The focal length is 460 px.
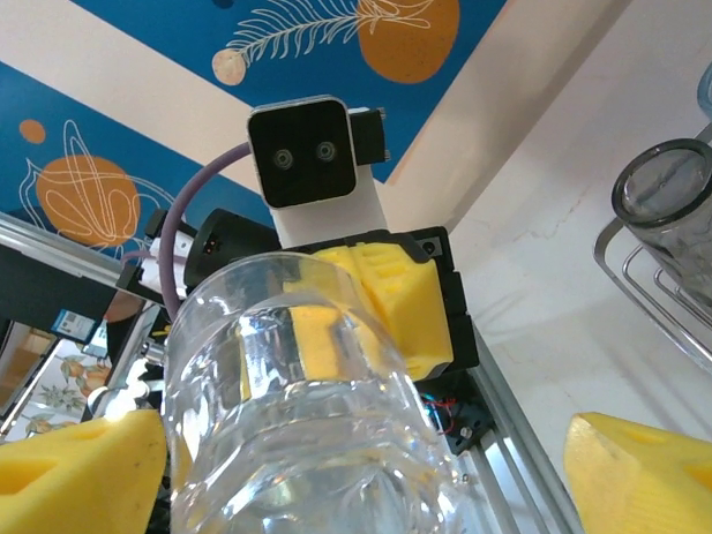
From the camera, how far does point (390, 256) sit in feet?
0.518

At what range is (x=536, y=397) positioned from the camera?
48.5 centimetres

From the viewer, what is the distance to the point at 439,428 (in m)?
0.582

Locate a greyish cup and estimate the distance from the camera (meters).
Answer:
[672, 195], 0.262 meters

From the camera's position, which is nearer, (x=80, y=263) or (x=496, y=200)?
(x=496, y=200)

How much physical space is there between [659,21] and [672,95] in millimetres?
139

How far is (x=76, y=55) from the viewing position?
25.07 inches

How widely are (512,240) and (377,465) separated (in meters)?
0.598

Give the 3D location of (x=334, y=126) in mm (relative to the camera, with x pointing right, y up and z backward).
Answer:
(-9, 57, -185)

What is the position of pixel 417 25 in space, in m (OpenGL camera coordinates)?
(0.092, 0.361, -0.675)

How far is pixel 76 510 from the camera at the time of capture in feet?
0.216

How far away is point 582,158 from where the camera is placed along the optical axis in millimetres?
580

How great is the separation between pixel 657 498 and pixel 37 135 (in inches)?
33.13

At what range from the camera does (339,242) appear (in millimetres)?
190

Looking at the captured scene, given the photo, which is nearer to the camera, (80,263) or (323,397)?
(323,397)

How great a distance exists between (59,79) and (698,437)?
85.2cm

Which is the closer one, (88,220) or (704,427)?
(704,427)

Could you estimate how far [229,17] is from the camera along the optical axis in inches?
25.14

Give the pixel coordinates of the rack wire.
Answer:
[626,271]
